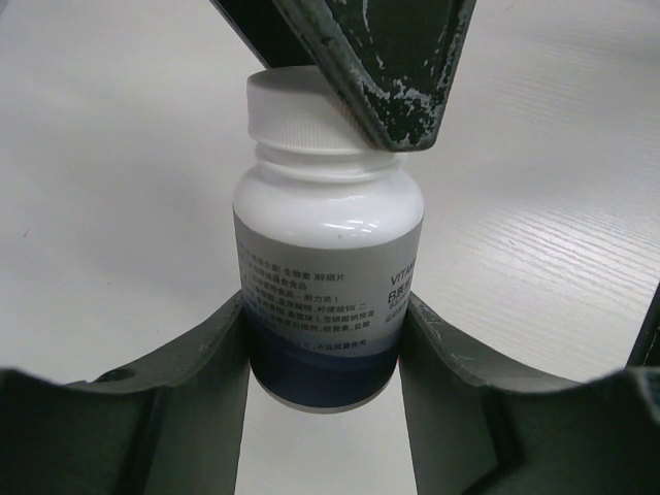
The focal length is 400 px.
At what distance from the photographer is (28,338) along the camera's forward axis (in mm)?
381

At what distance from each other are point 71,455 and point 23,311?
1.413ft

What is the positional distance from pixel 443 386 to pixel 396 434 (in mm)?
251

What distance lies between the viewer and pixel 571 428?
41 millimetres

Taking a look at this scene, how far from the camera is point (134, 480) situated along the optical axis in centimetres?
6.4

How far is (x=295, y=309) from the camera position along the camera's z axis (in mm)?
101

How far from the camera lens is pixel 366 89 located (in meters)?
0.073

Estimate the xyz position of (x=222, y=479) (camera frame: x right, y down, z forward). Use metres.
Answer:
(-0.028, 0.058, 0.101)

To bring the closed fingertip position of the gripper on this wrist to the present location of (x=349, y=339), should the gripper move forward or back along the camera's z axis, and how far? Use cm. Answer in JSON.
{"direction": "back", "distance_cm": 4.4}

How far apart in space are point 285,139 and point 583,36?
346 mm

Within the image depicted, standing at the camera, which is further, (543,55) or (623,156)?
(543,55)

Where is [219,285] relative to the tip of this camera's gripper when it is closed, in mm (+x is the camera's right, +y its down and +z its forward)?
(-97, 12, 199)

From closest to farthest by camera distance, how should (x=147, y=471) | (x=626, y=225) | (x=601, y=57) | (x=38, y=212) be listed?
1. (x=147, y=471)
2. (x=626, y=225)
3. (x=601, y=57)
4. (x=38, y=212)

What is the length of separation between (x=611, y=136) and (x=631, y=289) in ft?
0.380

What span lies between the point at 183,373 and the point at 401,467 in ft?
0.883

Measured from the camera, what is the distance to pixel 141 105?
39.6 centimetres

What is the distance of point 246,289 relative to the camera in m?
0.111

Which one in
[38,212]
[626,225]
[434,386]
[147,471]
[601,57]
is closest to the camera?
[147,471]

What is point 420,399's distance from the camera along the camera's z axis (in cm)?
10.1

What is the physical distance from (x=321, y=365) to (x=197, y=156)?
0.315 metres

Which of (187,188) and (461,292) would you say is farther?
(187,188)

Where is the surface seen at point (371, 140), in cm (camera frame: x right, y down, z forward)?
(0.8, -2.3, 8.5)

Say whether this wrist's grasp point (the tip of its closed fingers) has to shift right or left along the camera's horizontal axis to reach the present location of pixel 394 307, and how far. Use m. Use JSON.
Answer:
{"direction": "right", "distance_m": 0.018}

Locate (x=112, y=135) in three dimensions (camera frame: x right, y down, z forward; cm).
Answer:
(-21.9, -11.5, 39.7)

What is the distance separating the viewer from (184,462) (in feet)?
0.254

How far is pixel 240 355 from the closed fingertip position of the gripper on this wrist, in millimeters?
41

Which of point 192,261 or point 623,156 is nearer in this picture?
point 623,156
